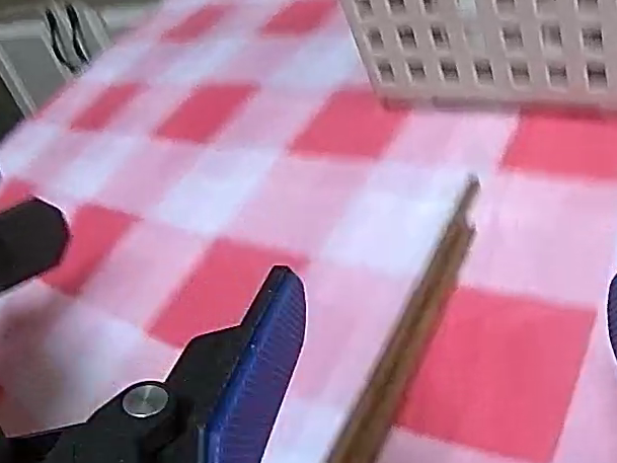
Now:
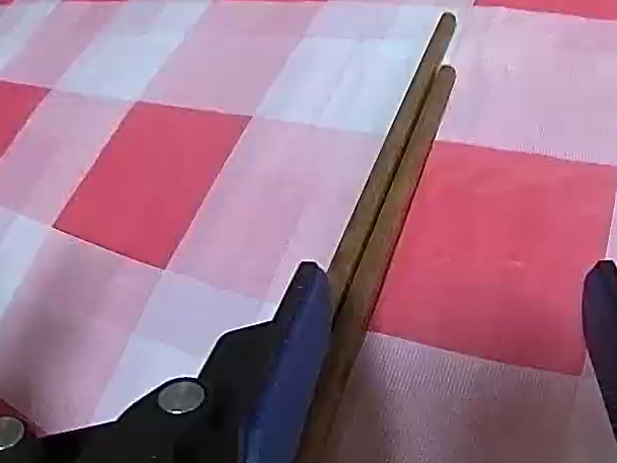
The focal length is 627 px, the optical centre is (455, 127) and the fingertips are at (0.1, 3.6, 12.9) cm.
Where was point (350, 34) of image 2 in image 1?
[394, 191]
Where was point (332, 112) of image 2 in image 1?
[377, 256]
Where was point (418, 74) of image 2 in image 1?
[447, 227]
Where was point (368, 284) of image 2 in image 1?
[396, 394]
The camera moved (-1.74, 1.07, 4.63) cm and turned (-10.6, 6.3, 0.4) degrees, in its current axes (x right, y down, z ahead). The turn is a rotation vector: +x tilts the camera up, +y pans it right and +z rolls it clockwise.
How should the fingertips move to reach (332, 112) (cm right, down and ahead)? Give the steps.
In image 1: (377, 256)
Lens distortion: too large to triangulate
Estimated depth ≈ 18.7 cm
Right of the camera = (x − centre x) × depth / focal length = (332 − 455) × 18.7 / 627 = -3.7 cm
Down from the camera = (y − centre y) × depth / focal length = (112 − 127) × 18.7 / 627 = -0.4 cm
From the fingertips = (right, down, depth) − fingertips = (-3.7, -0.4, 18.7) − (0.1, 3.6, 12.9) = (-3.8, -4.0, 5.8) cm
Between the fingers? no
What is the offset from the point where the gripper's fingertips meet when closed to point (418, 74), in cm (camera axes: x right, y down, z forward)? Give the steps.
In image 1: (447, 227)
Lens distortion: small
Corrected for the turn = (447, 227) rotated by (10.6, -6.3, -0.4) degrees = (378, 111)
Shift in x = 378 − 418 = -40 px
Pixels from centre = 378 − 455 = -77 px
Depth = (focal length × move right − pixels from centre × move ahead) / shift = (627 × (-1.74) − (-77) × 4.63) / (-40) = (-1090.98 − (-356.51)) / (-40) = -734.47 / (-40) = 18.4 cm
Right of the camera = (x − centre x) × depth / focal length = (418 − 455) × 18.4 / 627 = -1.1 cm
Down from the camera = (y − centre y) × depth / focal length = (74 − 127) × 18.4 / 627 = -1.6 cm
From the fingertips = (right, down, depth) − fingertips = (-1.1, -1.6, 18.4) − (0.1, 3.6, 12.9) = (-1.2, -5.2, 5.5) cm
Between the fingers? no
